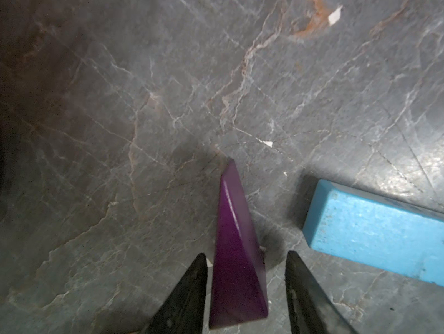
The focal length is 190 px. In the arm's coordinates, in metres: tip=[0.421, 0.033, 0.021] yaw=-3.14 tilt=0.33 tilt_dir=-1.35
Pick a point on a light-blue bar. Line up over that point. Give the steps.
Light-blue bar: pixel (407, 242)
Going straight down, the gripper lands at: (246, 265)
Offset right in the picture ~ 0.070 m
Offset up in the picture ~ 0.018 m
Picture right, in the arm's axes = (cos(yaw), sin(yaw)) = (cos(-3.14), sin(-3.14)) = (-1.000, -0.002)
Picture up, in the arm's axes = (-sin(yaw), cos(yaw)) = (0.002, -1.000)
Move = offset right * picture right + offset up * picture up = 0.070 * (-1.000, -0.002) + 0.018 * (0.002, -1.000) = (-0.070, -0.018) m
Target = tip + move = (0.421, 0.033) + (-0.070, -0.018) = (0.351, 0.015) m
Distance to move = sqrt((-0.070)**2 + (-0.018)**2) = 0.072 m
Already lined up (within 0.02 m)? 0.072 >= 0.02, so no
